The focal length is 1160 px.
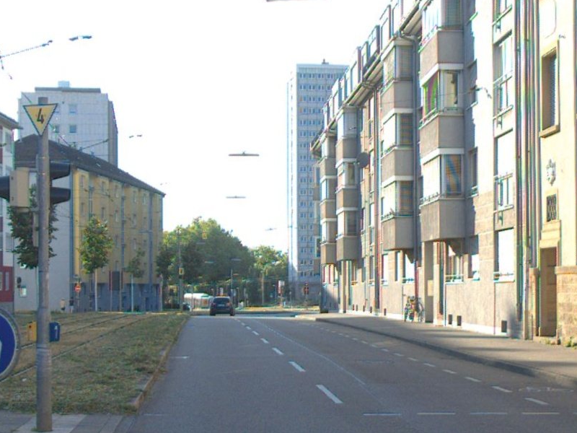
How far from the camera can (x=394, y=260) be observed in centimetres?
5477

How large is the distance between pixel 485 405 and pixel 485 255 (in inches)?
823

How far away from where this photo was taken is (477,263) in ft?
126

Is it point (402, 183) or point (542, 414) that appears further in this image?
point (402, 183)

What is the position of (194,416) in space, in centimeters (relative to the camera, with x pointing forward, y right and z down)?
(1477, -120, 243)

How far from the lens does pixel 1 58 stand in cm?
2164

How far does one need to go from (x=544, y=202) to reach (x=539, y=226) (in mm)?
673

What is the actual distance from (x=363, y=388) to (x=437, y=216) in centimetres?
2163

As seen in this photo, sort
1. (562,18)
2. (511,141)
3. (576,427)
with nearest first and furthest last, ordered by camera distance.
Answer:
(576,427) < (562,18) < (511,141)

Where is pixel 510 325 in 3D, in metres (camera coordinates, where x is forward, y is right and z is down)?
(33.65, 6.45, 3.03)

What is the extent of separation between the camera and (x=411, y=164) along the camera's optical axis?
49.4m

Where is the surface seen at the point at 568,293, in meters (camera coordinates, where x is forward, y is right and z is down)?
(28.30, 6.84, 1.79)

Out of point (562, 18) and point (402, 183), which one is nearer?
point (562, 18)

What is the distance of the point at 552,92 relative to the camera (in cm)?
3095

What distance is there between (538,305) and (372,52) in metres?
33.5

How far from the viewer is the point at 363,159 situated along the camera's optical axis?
63.4 metres

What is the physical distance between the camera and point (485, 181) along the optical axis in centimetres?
3683

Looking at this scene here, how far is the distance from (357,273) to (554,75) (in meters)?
39.8

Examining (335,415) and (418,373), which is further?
(418,373)

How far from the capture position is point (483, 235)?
36854 mm

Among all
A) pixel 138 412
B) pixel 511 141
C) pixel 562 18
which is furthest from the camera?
pixel 511 141

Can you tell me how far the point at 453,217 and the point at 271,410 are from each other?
25109 mm

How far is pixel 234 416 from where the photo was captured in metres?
14.8
